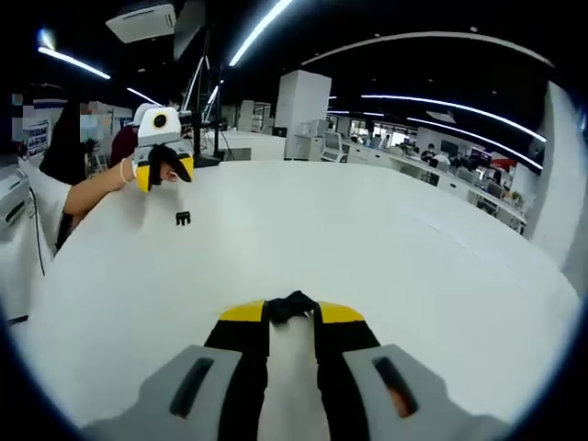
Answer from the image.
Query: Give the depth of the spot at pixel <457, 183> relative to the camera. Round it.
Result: 153 centimeters
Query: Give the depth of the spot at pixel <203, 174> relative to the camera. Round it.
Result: 42 centimeters
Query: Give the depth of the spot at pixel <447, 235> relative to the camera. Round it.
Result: 27 centimeters
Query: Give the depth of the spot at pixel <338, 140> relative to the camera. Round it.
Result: 297 centimeters
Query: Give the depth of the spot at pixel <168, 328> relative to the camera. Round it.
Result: 9 centimeters
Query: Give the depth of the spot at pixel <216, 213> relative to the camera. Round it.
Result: 25 centimeters
